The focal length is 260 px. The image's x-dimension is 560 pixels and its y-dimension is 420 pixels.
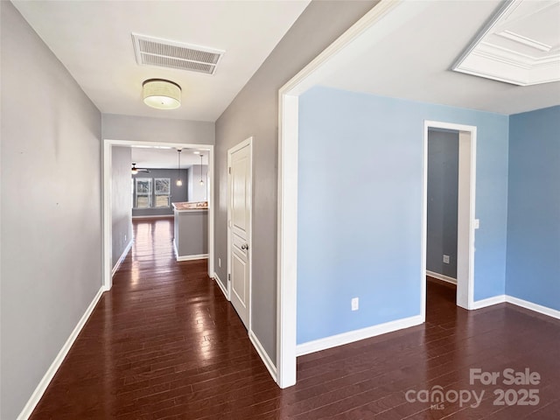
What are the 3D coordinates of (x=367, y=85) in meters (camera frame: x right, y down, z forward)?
(0.79, -1.13, 2.38)

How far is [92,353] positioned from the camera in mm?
2410

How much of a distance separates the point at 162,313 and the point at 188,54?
2.83m

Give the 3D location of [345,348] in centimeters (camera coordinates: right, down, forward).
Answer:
(61, 131, 249)

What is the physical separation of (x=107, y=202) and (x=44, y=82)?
2.21 meters

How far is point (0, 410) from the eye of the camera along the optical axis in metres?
1.45

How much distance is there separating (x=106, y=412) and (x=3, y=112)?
196 cm

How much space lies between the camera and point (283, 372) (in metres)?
1.97

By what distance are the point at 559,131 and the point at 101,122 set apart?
5.86 metres

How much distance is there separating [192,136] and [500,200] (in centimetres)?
452

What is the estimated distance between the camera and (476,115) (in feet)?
10.5

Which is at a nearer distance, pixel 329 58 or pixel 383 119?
pixel 329 58

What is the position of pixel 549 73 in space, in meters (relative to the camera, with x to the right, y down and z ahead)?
(2.38, -1.21, 2.34)

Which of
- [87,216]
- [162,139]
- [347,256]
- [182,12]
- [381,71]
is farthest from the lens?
[162,139]

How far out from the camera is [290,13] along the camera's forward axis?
171 centimetres

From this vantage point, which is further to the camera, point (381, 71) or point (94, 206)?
point (94, 206)

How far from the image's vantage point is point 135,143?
4023 mm

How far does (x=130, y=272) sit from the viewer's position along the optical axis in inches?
190

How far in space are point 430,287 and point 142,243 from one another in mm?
6967

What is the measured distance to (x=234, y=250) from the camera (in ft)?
10.7

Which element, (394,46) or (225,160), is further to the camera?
(225,160)

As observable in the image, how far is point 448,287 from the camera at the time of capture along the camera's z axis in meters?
4.00

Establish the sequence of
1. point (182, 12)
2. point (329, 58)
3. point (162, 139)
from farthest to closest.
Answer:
point (162, 139) → point (182, 12) → point (329, 58)
